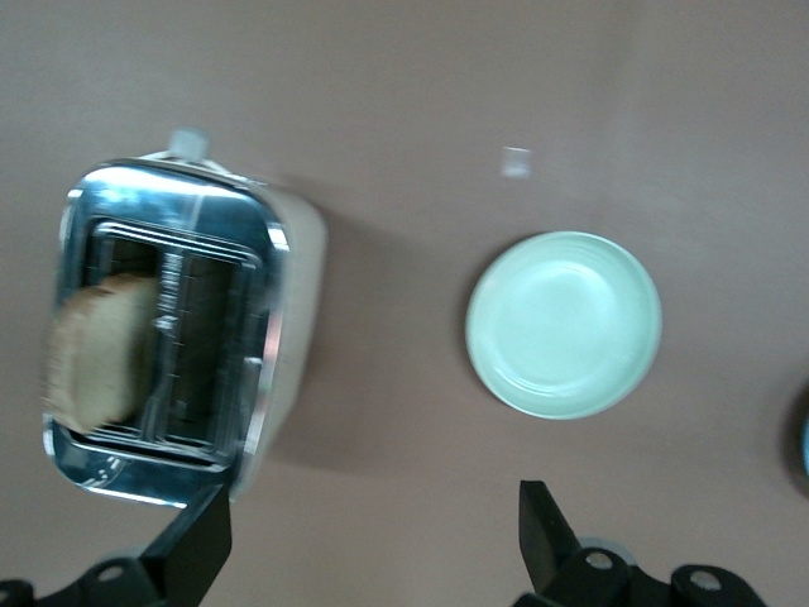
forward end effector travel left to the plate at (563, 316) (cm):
36
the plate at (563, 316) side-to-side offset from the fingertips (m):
0.17 to the right
